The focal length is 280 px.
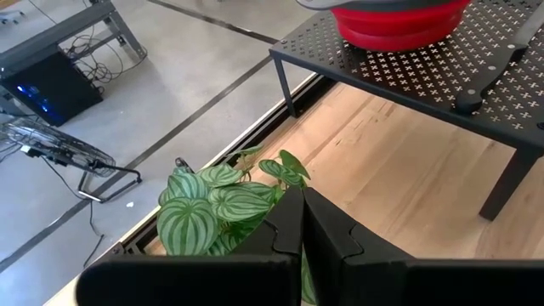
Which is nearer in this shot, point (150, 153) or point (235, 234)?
point (235, 234)

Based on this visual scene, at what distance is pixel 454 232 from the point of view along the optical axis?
0.31 metres

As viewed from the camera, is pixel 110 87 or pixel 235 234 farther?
pixel 110 87

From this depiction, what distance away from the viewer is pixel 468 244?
0.30 m

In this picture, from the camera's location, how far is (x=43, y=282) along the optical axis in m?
1.43

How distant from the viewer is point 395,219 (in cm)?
33.7

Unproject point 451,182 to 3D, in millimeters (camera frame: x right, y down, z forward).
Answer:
(227, 35, 348)

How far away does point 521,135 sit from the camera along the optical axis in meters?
0.22

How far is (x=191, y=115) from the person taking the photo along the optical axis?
2006 mm

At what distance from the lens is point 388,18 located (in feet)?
0.86

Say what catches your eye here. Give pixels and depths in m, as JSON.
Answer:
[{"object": "potted plant", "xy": [217, 204], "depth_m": 0.243}]

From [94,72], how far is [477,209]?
3.02m

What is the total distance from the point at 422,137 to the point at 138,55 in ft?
10.12

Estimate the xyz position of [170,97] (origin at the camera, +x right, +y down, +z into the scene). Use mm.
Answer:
(-839, -469, 2226)

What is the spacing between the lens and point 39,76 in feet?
7.02

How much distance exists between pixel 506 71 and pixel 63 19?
3241 mm

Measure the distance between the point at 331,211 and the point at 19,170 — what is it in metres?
2.83

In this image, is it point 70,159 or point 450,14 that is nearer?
point 450,14
